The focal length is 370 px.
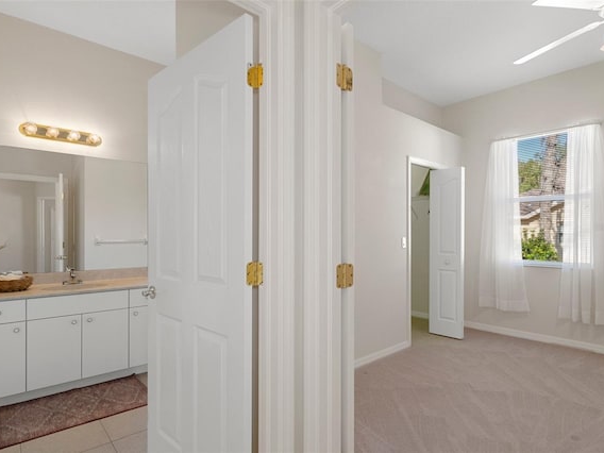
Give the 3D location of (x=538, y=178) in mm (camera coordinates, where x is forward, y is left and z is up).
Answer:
(4432, -2820, 576)

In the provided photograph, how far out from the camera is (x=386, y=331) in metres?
3.78

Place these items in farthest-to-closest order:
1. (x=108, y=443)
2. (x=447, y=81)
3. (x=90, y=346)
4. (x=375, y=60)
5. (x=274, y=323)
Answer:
(x=447, y=81) > (x=375, y=60) > (x=90, y=346) > (x=108, y=443) > (x=274, y=323)

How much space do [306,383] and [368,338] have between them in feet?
7.38

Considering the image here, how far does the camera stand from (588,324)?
13.0 ft

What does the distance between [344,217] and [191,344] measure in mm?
881

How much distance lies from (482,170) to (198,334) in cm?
444

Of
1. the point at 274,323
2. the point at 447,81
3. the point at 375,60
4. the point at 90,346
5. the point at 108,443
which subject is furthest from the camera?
the point at 447,81

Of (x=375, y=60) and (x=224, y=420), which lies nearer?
(x=224, y=420)

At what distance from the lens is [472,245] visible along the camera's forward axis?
4.91 metres

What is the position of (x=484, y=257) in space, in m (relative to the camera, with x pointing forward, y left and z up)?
(4.71, -2.32, -0.40)

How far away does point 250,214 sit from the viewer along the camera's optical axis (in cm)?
139

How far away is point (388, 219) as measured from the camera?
3.86 meters

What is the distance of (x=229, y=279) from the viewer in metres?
1.45

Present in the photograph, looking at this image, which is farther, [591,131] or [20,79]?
[591,131]

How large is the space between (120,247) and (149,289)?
1828 mm

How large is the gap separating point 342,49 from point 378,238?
238cm

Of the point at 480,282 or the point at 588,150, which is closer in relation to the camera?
the point at 588,150

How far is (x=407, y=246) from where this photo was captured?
410cm

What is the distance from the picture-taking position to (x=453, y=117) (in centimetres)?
513

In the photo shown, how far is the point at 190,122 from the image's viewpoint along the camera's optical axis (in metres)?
1.63

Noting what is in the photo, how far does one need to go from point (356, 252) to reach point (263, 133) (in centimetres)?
224

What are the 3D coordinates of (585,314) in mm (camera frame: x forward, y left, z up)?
(3924, -2981, -924)
